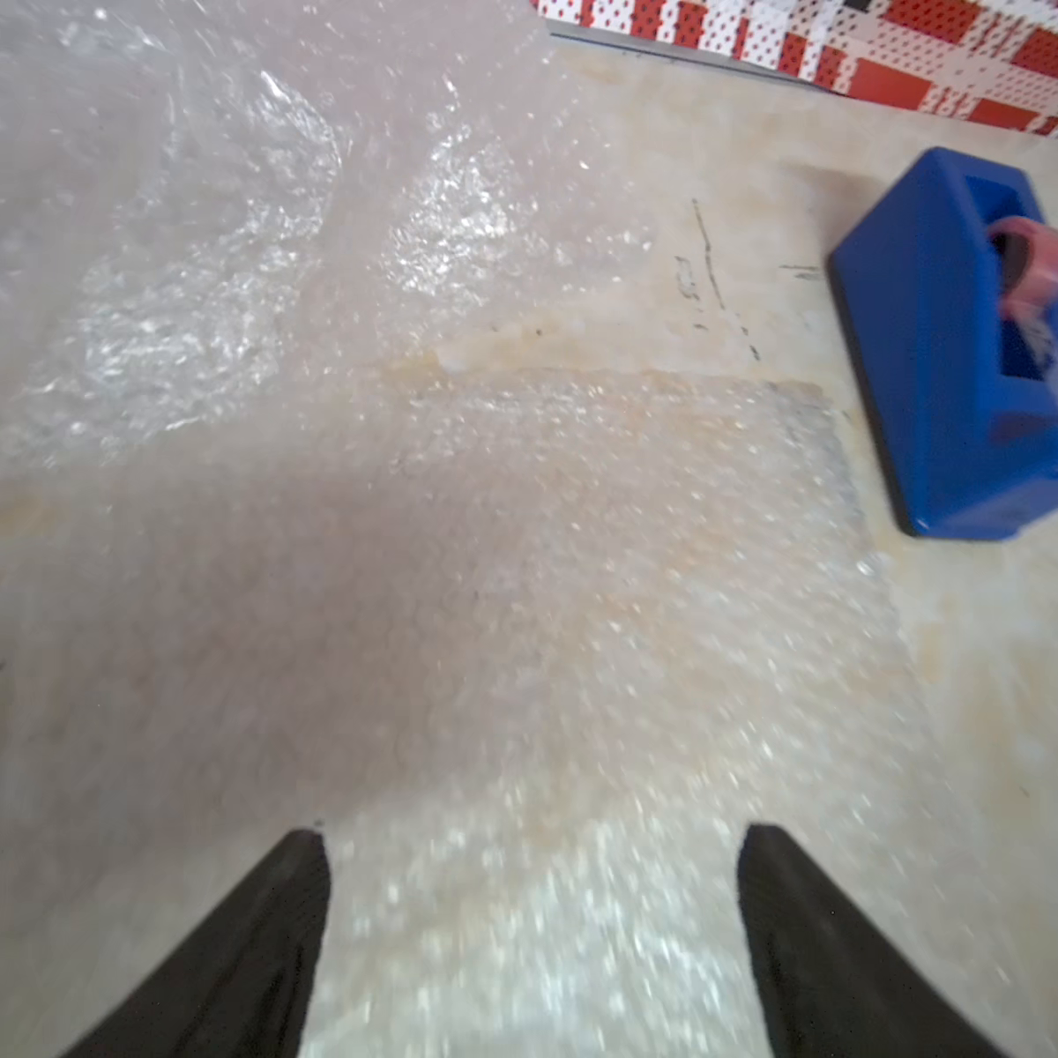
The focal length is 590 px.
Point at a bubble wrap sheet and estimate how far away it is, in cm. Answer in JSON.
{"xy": [495, 626], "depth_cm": 19.8}
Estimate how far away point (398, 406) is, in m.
0.216
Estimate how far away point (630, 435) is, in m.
0.242
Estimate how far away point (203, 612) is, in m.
0.175
